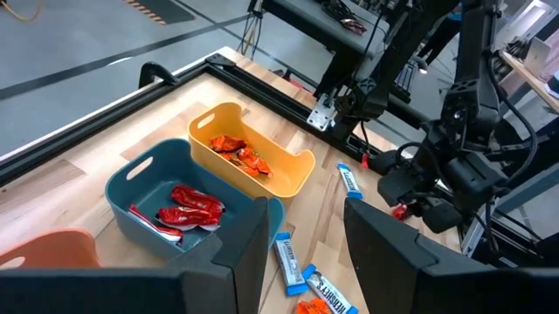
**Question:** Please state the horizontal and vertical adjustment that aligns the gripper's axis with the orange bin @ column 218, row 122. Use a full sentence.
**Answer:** It's 12.8 centimeters to the left and 5.8 centimeters down in the gripper's frame.

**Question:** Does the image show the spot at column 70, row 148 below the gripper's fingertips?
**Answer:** No.

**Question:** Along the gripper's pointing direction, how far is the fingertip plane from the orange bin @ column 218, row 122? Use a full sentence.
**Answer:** In the pointing direction, the distance still to close between the jaws and the orange bin @ column 218, row 122 is 41.6 centimeters.

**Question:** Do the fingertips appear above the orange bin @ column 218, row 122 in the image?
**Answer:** No.

